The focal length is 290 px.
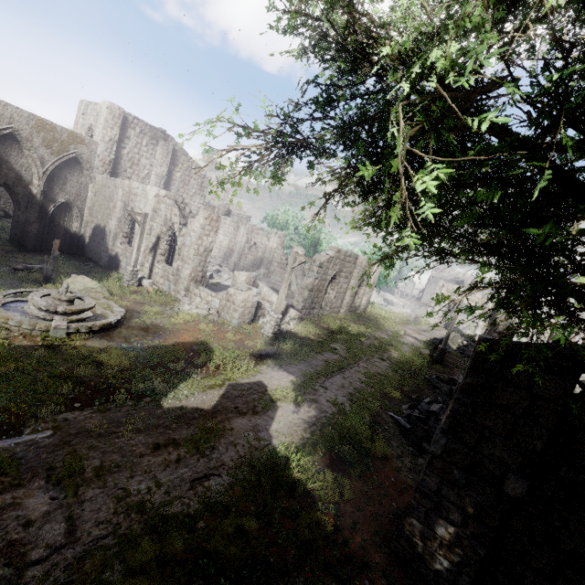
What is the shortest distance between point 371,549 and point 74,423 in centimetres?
681

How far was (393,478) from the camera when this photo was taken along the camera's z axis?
25.8 feet

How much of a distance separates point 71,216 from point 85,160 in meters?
4.88

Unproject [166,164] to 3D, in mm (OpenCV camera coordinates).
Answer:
(-12823, -13103, 29844)

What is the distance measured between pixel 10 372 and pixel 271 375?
297 inches

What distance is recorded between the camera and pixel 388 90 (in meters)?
3.12

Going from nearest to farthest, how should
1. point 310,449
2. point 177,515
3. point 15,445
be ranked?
point 177,515
point 15,445
point 310,449

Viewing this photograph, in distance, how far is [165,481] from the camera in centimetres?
581

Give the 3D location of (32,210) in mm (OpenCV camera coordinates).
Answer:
(-20143, -6337, 22656)

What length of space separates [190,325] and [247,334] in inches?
112

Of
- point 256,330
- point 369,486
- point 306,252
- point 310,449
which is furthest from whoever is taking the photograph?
point 306,252

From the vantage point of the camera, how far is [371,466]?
26.6 ft

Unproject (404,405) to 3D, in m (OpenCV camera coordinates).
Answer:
(4.80, 4.84, 12.53)

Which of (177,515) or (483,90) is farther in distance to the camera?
(177,515)

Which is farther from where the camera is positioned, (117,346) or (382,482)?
(117,346)

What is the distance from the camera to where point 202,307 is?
1675 centimetres

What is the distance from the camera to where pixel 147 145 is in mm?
28203

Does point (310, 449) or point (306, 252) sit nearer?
point (310, 449)

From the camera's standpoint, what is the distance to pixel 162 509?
5238 millimetres

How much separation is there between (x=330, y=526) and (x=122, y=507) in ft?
13.1

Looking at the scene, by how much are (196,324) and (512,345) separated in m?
12.9

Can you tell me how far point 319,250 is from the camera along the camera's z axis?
41.0m

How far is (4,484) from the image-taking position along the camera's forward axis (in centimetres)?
492
